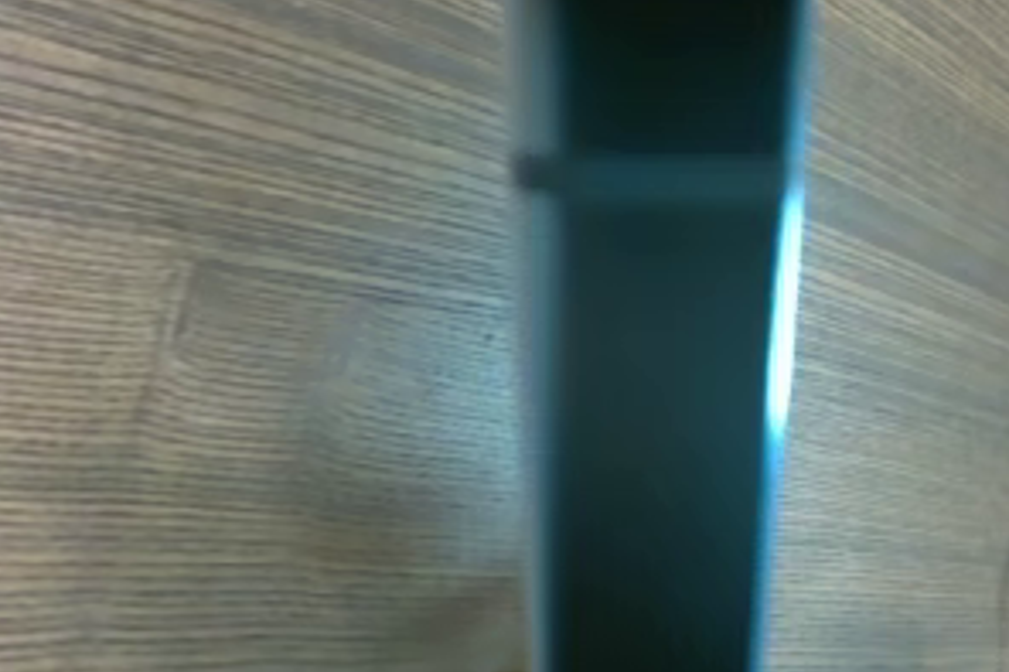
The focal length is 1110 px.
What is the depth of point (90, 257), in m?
0.20
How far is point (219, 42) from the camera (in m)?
0.21
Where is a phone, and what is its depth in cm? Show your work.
Pixel: (659, 264)
Opposite edges: (533, 364), (789, 364)
Size in the image = 789 - 533 = 256 px
True size ≈ 1.1 cm
Distance from the camera = focal length · true size / size in the image = 1110 · 1.1 / 256 = 4.8 cm
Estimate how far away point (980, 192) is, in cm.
38.0
